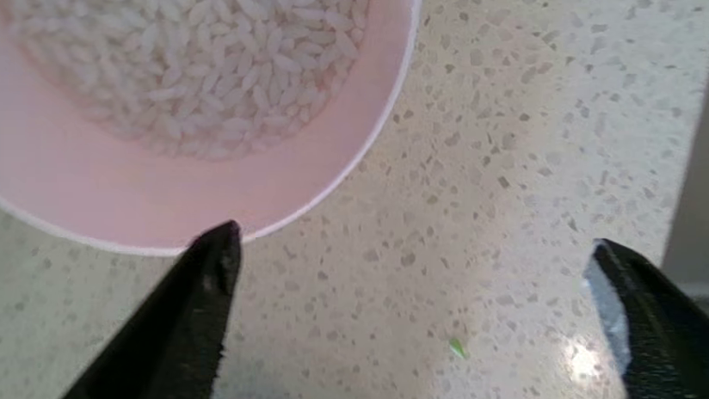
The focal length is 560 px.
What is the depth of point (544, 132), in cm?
18.0
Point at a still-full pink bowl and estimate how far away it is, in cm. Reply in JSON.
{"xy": [80, 182], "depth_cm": 15.7}
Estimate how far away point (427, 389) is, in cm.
22.1
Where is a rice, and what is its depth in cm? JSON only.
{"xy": [199, 51], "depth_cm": 16.3}
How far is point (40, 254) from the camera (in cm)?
19.5
